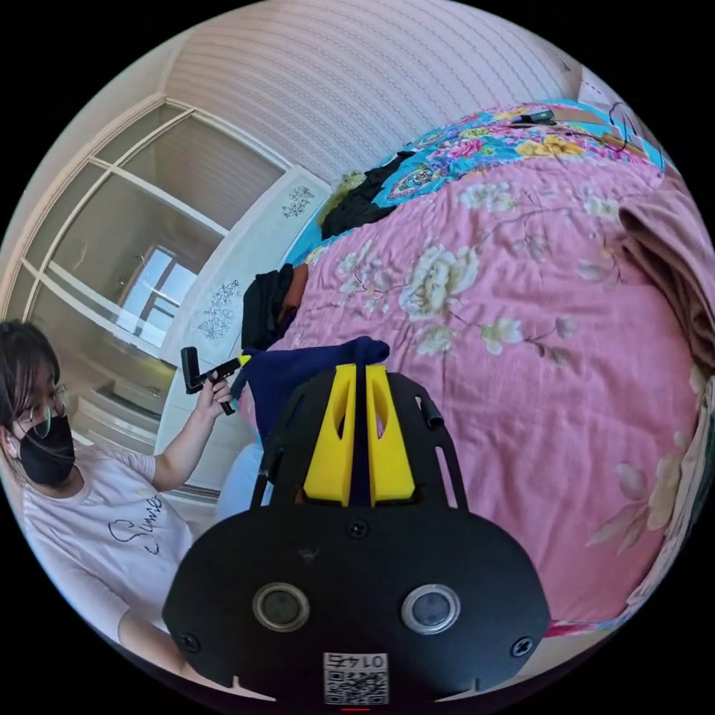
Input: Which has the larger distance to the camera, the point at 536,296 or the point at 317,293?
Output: The point at 317,293.
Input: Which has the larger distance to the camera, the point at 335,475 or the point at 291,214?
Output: The point at 291,214.
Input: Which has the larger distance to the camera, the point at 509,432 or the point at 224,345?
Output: The point at 224,345.
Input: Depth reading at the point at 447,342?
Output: 27.7 cm.
